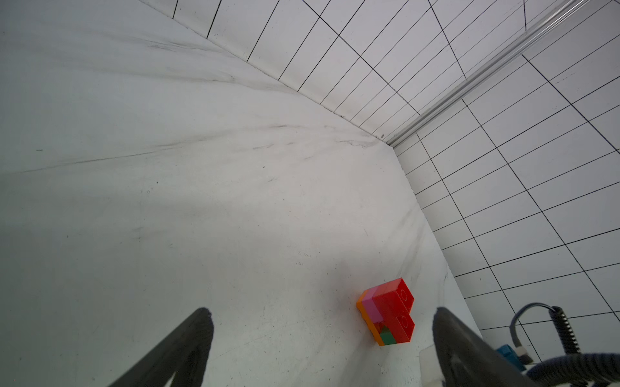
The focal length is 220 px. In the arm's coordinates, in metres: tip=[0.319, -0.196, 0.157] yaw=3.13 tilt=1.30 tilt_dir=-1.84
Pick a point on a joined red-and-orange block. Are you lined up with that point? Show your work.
Joined red-and-orange block: at (389, 311)
Where the gripper would land if lowered vertically: (201, 356)
Offset right in the picture ~ 0.201 m
Offset up in the picture ~ 0.058 m
Picture right, in the arm's axes = (cos(yaw), sin(yaw)) = (cos(3.13), sin(3.13)) = (-1.000, 0.012)
Picture up, in the arm's axes = (-sin(yaw), cos(yaw)) = (-0.012, -1.000)
Move = offset right * picture right + offset up * picture up = 0.201 * (-1.000, 0.012) + 0.058 * (-0.012, -1.000) = (-0.202, -0.056) m
New position = tip + move = (0.319, -0.196) + (-0.202, -0.056) = (0.117, -0.252) m
Distance to move = sqrt((-0.202)**2 + (-0.056)**2) = 0.210 m
Lined up (within 0.02 m)? 0.210 >= 0.02, so no
